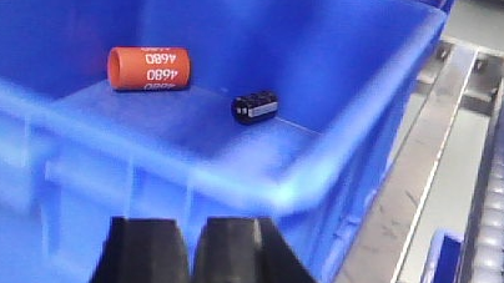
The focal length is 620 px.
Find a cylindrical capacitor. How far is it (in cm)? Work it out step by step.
Location: (136, 69)
Edge pixels: (107, 69), (190, 69)
Span in pixels = 190 - 107 = 83 px
Real span ≈ 8.7 cm
Distance = focal length · real span / span in pixels = 620 · 8.7 / 83 = 65.0 cm
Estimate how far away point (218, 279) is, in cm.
9.9
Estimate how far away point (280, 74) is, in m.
0.632
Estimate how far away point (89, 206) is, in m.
0.267
